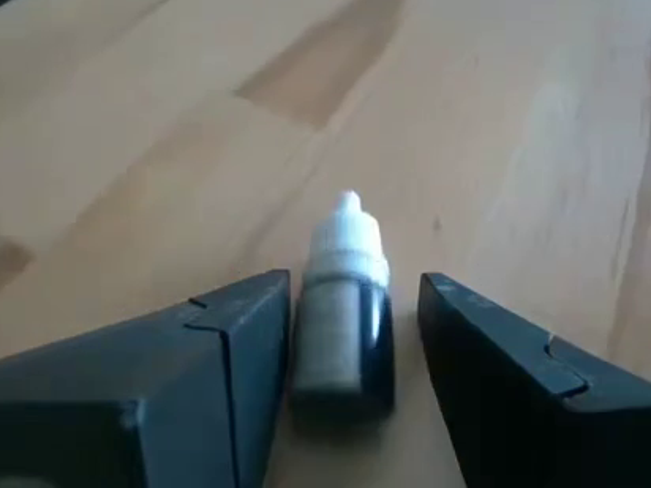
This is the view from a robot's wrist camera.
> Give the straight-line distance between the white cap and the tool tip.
0.9 cm.
